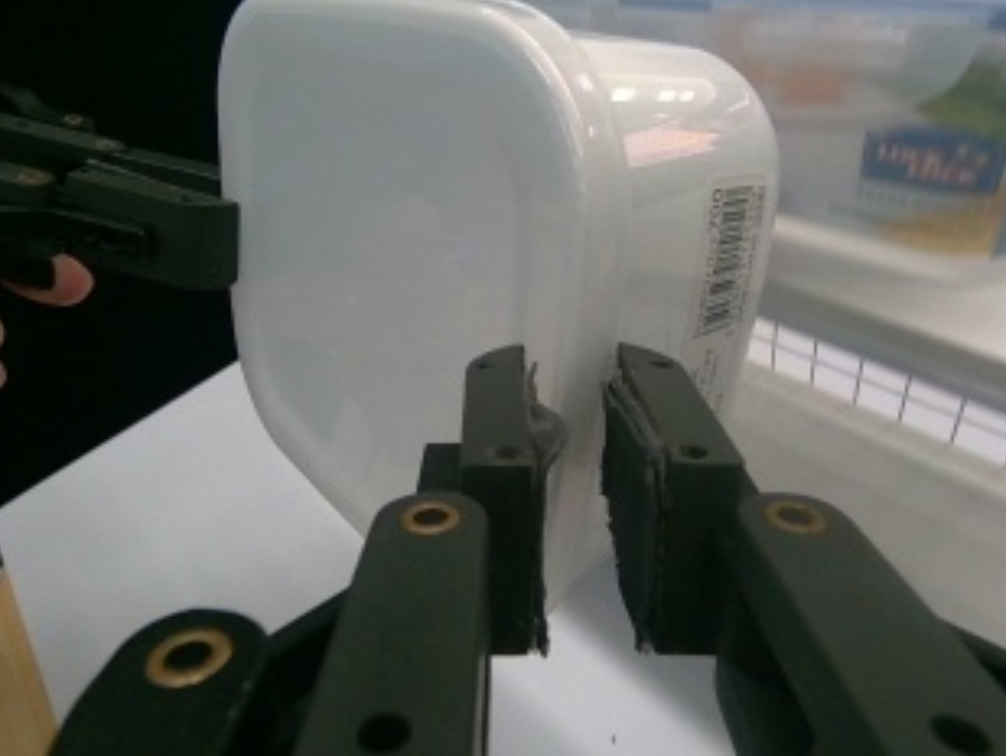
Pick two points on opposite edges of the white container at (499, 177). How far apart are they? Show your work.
True size ≈ 13.3 cm
Edge pixels: (242, 223), (739, 354)
Size in the image = √((739 − 242)² + (354 − 223)²) = 514 px
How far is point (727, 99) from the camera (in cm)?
13.2
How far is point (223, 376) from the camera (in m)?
0.57
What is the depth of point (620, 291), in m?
0.11
